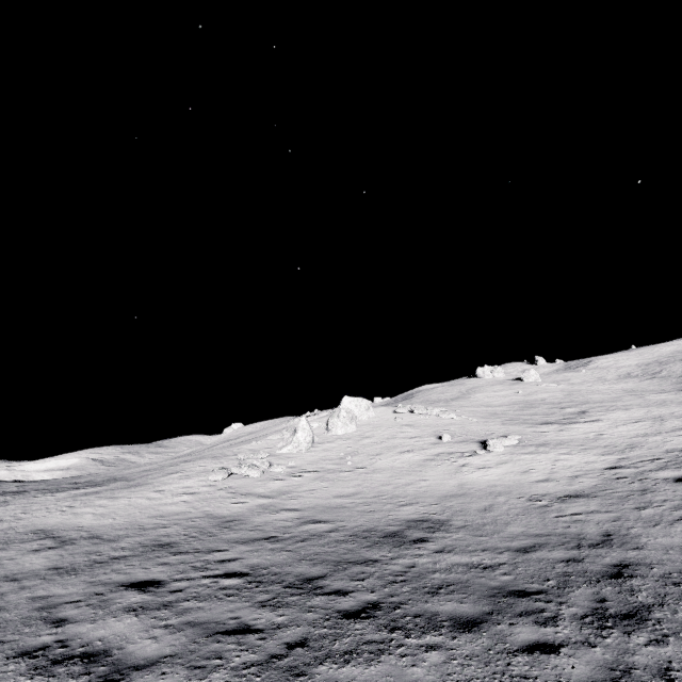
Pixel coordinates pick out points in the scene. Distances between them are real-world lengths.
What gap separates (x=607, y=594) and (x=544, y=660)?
2913mm

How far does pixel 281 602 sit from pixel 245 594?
3.57ft

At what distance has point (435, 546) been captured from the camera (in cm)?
1034

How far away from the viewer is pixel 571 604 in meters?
6.54

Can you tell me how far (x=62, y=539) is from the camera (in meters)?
12.9

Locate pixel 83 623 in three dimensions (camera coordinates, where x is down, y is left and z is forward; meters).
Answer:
(5.85, 5.32, 7.05)

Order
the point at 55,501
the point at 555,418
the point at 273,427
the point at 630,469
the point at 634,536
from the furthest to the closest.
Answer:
the point at 273,427 → the point at 555,418 → the point at 55,501 → the point at 630,469 → the point at 634,536

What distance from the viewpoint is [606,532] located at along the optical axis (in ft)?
32.7

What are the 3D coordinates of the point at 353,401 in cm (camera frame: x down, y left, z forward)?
(565, -115, 3198)

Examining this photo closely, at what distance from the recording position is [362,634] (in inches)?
240

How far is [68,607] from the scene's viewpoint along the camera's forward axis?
25.6ft

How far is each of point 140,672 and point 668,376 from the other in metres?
67.8

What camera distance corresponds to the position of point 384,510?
14.2 meters

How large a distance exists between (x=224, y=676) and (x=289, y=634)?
134 cm

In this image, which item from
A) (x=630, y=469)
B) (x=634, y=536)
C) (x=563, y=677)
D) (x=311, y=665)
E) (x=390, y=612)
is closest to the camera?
(x=563, y=677)

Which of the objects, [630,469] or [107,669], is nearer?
[107,669]

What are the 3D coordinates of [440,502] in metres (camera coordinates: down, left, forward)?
(6.87, -4.24, 14.52)

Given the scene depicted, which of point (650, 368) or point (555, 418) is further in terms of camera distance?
point (650, 368)

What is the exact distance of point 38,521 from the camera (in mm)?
15242

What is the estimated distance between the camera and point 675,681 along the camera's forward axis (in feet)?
14.6

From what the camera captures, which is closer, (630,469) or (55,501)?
(630,469)

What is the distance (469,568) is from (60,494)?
942 inches

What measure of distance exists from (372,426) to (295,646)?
24.1 meters
